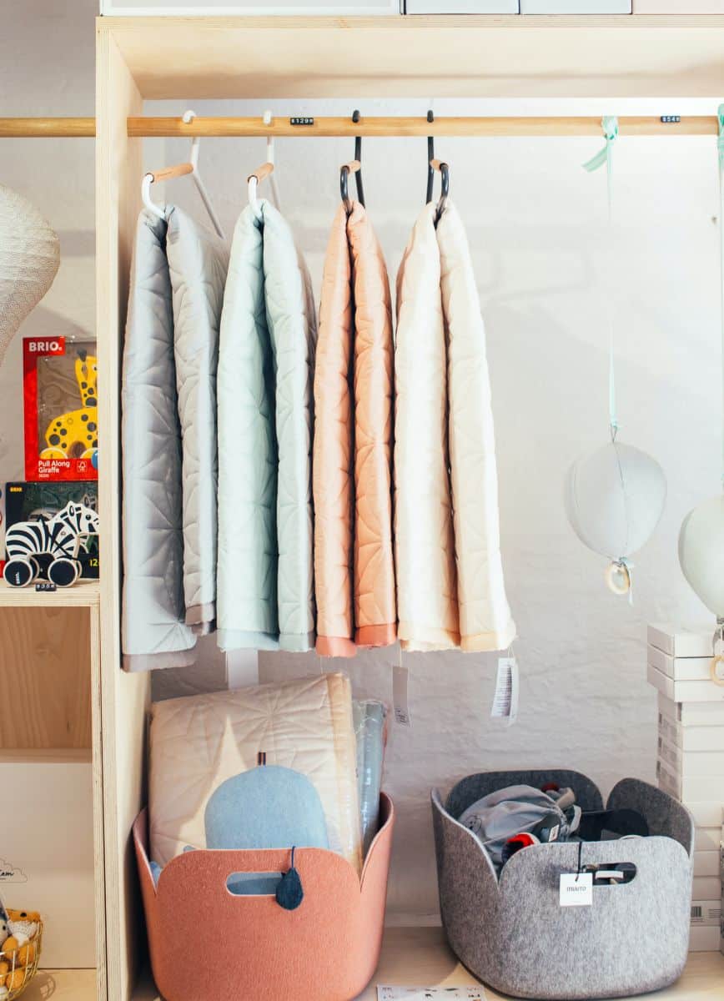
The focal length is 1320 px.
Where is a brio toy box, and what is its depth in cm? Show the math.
Pixel: (60, 409)
Opposite edges: (57, 337), (62, 479)
Size in pixels = sqrt((62 - 57)^2 + (479 - 337)^2) = 142 px
Real size ≈ 19.8 cm
Distance from the camera = focal length * real size / size in pixels = 1320 * 19.8 / 142 = 184.1 cm
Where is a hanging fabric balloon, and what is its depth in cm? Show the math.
Pixel: (617, 465)
Opposite edges: (605, 121), (617, 594)
Size in pixels = sqrt((617 - 605)^2 + (594 - 121)^2) = 473 px
Real size ≈ 65.5 cm
Distance from the camera = focal length * real size / size in pixels = 1320 * 65.5 / 473 = 182.8 cm
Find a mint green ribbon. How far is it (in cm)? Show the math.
Pixel: (595, 164)
Opposite edges: (610, 116), (613, 440)
Size in pixels = sqrt((613 - 610)^2 + (440 - 116)^2) = 324 px
Real size ≈ 44.6 cm
Distance from the camera = focal length * real size / size in pixels = 1320 * 44.6 / 324 = 181.7 cm
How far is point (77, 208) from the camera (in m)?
2.12
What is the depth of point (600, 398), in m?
2.16
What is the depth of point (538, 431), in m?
2.16
